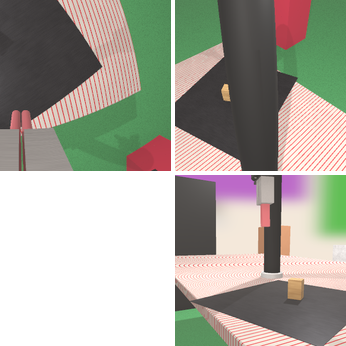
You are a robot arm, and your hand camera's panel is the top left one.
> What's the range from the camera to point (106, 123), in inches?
~48.0 inches.
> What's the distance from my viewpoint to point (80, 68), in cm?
~33.7 centimetres.
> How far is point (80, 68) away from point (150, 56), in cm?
~113.5 centimetres.
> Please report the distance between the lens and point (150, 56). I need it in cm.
~130.3 centimetres.
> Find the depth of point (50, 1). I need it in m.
~0.291 metres.
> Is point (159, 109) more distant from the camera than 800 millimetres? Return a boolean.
True
